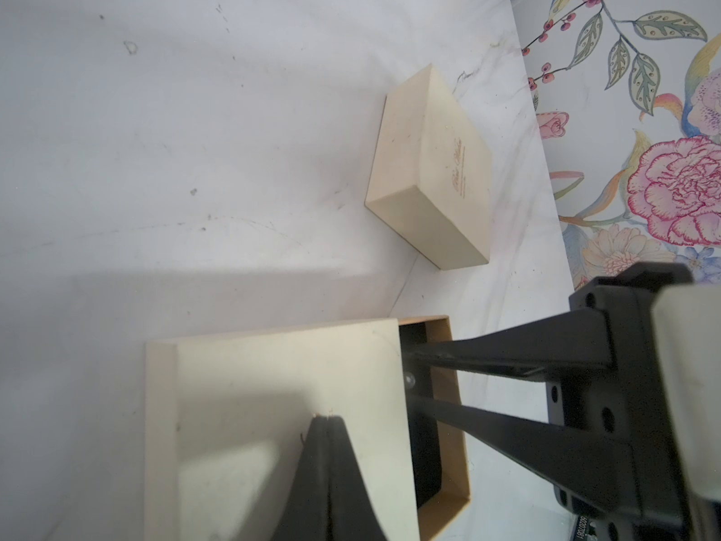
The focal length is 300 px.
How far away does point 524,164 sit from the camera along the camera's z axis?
451 millimetres

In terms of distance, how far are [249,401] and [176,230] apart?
0.065 metres

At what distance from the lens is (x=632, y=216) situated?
55.6cm

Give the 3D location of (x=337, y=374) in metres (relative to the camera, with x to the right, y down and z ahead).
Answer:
(-0.008, 0.032, 0.100)

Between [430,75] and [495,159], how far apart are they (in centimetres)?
20.9

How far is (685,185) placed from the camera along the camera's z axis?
515mm

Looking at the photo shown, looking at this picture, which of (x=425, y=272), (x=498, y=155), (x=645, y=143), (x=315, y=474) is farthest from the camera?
(x=645, y=143)

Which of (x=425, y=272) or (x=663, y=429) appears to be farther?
(x=425, y=272)

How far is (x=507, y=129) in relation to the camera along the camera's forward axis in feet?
1.368

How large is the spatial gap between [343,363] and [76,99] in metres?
0.117

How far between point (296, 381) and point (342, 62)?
7.13 inches

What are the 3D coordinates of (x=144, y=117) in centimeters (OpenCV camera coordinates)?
(-7.7, -5.1, 10.0)

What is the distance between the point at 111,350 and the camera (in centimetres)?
8.5

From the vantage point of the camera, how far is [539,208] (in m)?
0.476

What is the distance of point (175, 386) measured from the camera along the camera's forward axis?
0.066 m

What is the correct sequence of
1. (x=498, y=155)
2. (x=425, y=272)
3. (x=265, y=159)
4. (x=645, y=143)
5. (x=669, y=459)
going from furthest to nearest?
(x=645, y=143) → (x=498, y=155) → (x=425, y=272) → (x=265, y=159) → (x=669, y=459)

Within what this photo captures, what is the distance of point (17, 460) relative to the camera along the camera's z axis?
6.9 cm

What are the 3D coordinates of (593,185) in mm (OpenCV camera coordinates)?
(405, -141, 580)

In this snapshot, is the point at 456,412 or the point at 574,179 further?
the point at 574,179

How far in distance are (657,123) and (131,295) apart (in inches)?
28.31

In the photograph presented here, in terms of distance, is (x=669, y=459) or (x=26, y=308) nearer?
(x=26, y=308)

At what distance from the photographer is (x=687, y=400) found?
103mm

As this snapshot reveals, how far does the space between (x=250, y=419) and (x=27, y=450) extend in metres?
0.058
